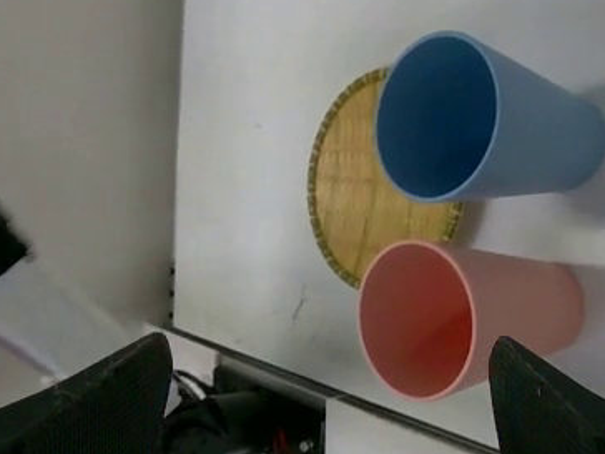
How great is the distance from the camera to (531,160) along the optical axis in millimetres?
330

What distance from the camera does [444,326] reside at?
40.1cm

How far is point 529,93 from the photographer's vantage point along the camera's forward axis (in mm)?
322

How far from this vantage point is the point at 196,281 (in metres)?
0.80

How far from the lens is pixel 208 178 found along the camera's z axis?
0.78 m

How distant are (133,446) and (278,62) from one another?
1.909ft

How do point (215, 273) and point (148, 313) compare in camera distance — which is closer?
point (215, 273)

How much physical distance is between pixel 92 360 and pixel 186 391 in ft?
0.39

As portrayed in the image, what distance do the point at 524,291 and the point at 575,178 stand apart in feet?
0.28

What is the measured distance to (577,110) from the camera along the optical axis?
363 millimetres

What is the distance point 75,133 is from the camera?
2.735 feet

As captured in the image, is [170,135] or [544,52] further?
[170,135]

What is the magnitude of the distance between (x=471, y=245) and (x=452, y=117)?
0.12 meters

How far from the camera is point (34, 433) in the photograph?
0.297 ft

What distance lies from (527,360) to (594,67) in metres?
0.33

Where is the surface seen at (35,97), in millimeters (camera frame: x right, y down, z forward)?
(-314, -152, 805)

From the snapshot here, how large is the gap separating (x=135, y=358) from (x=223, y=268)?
24.50 inches

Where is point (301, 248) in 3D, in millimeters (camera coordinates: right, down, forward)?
(0, 21, 632)

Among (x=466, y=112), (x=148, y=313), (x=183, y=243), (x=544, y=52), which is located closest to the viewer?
(x=466, y=112)

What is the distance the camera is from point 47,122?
0.81 metres

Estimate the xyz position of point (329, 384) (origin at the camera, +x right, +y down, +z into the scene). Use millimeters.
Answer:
(26, 146, 596)

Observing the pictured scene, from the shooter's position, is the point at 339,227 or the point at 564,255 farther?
the point at 339,227

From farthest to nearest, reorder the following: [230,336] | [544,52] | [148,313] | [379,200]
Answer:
[148,313]
[230,336]
[379,200]
[544,52]
